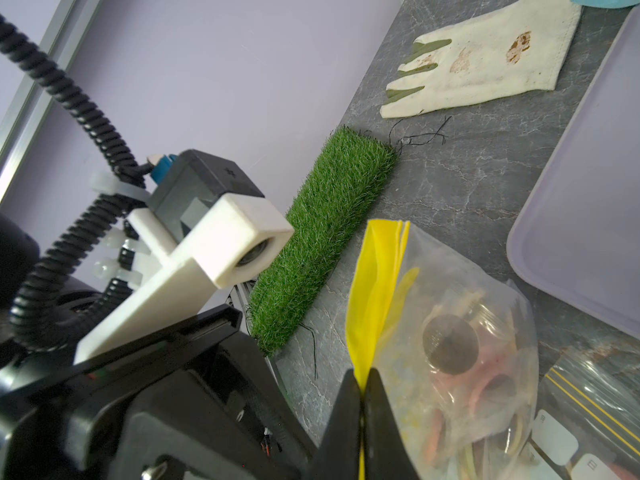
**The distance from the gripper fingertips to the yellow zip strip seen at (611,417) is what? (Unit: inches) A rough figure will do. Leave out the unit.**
7

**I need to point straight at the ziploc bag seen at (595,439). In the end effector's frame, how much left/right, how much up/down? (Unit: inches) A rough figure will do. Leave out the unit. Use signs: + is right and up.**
(+6, -4)

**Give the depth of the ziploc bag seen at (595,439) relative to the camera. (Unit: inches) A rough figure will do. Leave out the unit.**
7

